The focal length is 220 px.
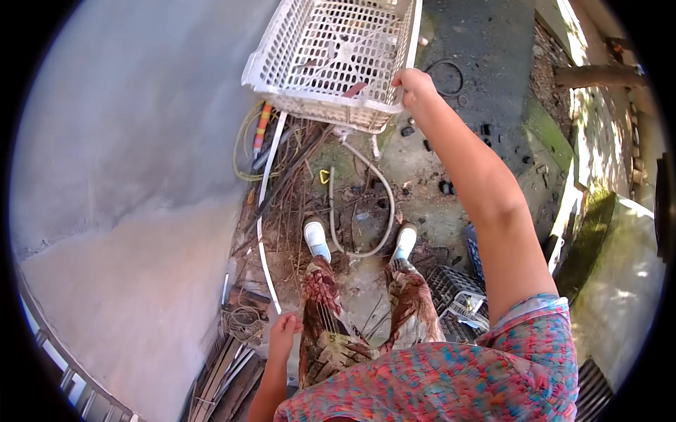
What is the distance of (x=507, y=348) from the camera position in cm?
10.9

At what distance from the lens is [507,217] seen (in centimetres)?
20.0

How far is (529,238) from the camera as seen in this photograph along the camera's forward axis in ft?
0.539

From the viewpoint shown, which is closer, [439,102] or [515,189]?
[515,189]

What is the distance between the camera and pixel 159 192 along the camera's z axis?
0.334m

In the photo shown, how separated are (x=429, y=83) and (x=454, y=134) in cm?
10.9

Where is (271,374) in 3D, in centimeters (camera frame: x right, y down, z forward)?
(-14.9, 35.4, 34.5)

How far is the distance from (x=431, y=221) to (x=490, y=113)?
0.656 meters

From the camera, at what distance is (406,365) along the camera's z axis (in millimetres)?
183

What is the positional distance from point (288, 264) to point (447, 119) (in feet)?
3.101

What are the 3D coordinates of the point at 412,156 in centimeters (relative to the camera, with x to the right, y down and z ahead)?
(31.5, -23.1, 90.8)

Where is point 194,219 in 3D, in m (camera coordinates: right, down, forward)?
(-0.426, 0.032, 0.525)

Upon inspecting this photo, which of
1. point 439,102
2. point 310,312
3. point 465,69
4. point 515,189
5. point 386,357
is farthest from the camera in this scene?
point 465,69

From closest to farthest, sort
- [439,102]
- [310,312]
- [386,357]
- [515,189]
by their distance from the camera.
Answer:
[515,189]
[386,357]
[439,102]
[310,312]

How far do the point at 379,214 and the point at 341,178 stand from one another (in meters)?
0.239

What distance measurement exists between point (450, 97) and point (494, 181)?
2.705 ft

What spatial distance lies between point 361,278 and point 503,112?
1.178m

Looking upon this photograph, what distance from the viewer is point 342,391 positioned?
0.184 metres

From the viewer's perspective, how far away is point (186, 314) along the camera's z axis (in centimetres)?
59.8

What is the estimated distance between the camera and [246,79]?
0.335 metres

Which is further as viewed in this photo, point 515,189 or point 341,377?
point 341,377

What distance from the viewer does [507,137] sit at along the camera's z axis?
855 millimetres
